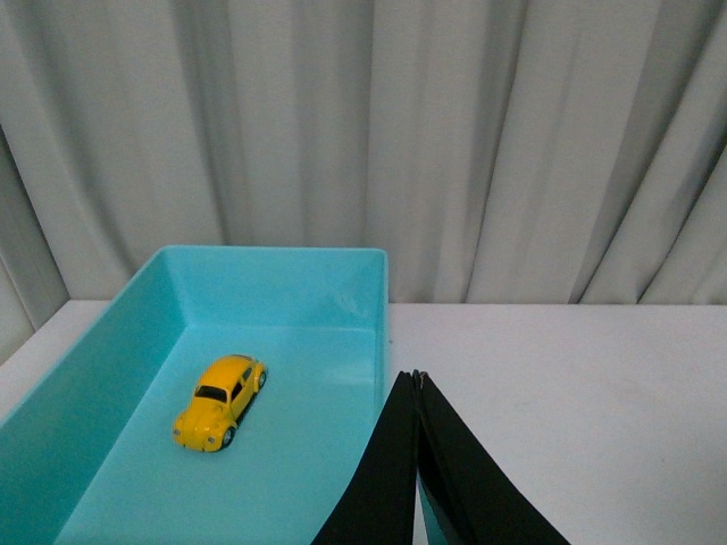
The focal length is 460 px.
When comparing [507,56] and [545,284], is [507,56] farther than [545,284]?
No

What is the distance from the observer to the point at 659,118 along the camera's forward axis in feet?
1.500

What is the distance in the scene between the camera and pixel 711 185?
0.482 meters

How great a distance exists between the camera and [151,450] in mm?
384

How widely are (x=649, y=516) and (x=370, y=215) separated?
36.6cm

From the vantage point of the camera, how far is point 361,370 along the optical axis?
0.474 m

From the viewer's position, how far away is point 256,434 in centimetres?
40.0

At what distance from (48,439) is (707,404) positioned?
1.897 feet

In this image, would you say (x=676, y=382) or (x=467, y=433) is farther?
(x=676, y=382)

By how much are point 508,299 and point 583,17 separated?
0.316 metres

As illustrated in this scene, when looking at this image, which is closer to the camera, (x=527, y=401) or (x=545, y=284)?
(x=527, y=401)

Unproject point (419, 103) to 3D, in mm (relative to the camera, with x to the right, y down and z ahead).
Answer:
(54, -168, 433)

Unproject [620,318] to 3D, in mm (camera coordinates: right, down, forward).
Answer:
(321, 49, 562)

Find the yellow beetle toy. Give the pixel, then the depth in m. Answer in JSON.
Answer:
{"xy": [220, 401], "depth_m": 0.388}

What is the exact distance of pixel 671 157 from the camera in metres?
0.457

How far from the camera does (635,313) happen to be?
22.49 inches

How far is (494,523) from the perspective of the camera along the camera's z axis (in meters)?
0.060

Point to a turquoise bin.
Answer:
[274, 259]

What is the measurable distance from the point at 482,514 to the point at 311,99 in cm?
43.4
